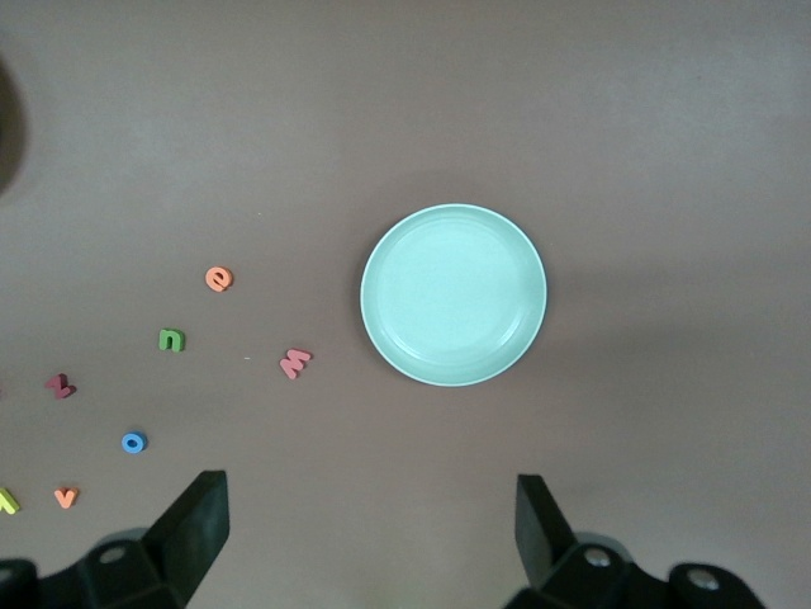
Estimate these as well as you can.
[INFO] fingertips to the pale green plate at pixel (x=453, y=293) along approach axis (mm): 384
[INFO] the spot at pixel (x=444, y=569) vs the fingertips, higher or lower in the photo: lower
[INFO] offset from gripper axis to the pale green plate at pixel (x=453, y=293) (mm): right 63 / up 30
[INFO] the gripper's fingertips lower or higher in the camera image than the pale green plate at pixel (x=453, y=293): lower
